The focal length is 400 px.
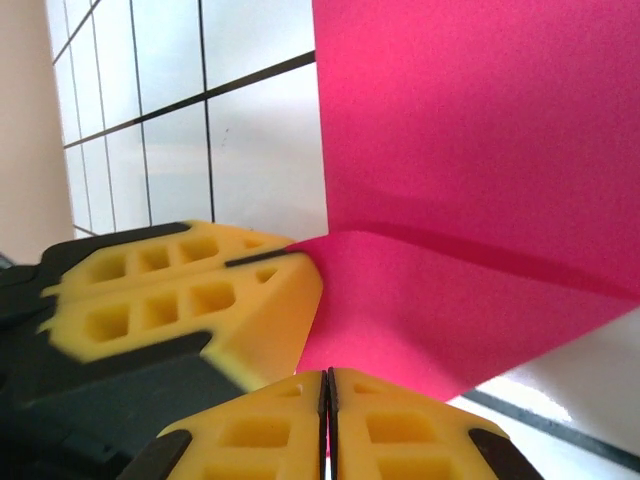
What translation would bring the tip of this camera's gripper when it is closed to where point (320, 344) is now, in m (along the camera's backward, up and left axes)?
(-0.040, 0.001, 0.002)

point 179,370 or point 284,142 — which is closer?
point 179,370

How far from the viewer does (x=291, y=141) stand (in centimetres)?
15.2

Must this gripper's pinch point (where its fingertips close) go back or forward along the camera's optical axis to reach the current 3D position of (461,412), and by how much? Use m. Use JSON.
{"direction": "back", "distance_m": 0.025}

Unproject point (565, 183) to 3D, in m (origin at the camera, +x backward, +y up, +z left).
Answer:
(-0.083, 0.013, -0.052)

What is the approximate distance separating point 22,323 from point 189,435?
0.060 metres

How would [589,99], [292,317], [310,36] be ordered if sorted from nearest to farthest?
[589,99]
[292,317]
[310,36]

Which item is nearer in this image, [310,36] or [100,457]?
[100,457]

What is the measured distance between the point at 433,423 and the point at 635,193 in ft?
0.191

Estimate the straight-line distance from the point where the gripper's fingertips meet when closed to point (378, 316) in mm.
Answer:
35

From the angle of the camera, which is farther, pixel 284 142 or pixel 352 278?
pixel 284 142

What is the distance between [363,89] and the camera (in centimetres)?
12.1

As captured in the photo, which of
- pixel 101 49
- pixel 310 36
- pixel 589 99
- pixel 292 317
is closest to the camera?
pixel 589 99

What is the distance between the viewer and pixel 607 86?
7.6 cm

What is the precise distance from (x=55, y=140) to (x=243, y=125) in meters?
0.474

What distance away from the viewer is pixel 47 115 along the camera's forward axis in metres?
0.511

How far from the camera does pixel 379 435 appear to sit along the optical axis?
0.235ft

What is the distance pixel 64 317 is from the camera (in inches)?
3.62

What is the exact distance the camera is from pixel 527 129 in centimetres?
8.8

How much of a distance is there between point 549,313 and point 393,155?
58 mm

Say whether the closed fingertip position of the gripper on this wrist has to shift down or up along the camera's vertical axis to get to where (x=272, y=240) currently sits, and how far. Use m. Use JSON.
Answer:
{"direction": "up", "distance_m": 0.035}

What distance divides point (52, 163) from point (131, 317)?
0.544m

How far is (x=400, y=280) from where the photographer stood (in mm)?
115

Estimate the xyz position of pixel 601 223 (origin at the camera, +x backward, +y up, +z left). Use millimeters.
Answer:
(-79, 4, -57)

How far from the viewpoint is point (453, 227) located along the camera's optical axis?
0.104m

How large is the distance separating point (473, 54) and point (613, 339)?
0.232ft

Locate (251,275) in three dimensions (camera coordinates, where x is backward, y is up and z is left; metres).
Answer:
(-0.102, -0.008, 0.018)
